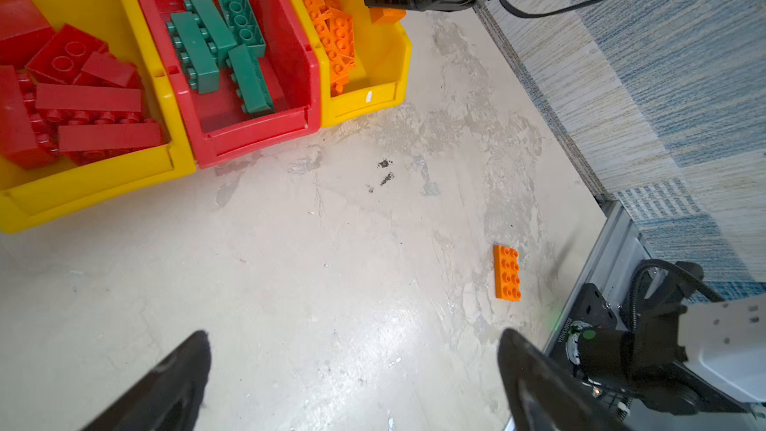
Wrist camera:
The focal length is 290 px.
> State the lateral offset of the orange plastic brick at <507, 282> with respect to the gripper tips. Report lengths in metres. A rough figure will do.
0.20 m right
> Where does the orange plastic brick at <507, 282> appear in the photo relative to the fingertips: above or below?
Above
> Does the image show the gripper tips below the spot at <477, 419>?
No
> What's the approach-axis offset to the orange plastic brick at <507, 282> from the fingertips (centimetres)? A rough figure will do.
Roughly 22 cm
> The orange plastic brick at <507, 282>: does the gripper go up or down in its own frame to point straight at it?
Down
